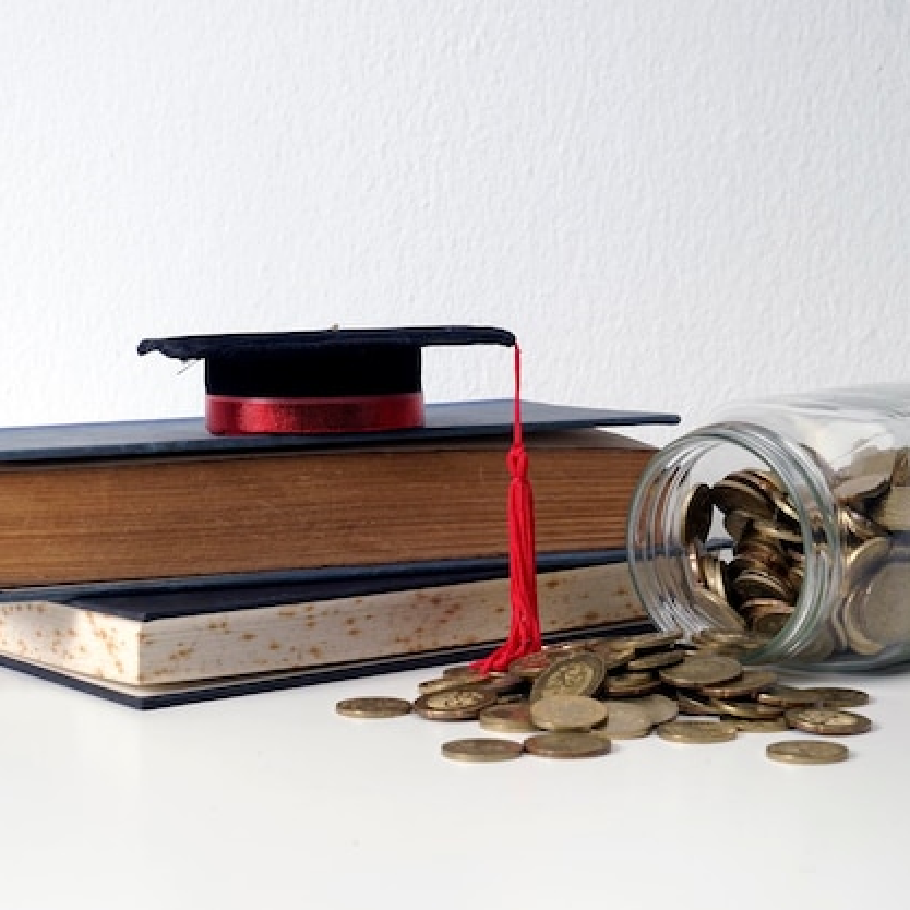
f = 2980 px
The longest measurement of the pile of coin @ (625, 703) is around 13.8 centimeters.
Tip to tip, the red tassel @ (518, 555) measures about 9.1 centimeters.
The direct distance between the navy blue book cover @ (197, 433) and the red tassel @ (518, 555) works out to 10.1 centimeters.
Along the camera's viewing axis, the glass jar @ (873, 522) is 80.6 centimeters out.
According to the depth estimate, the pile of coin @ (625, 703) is 78.1 centimeters from the camera.
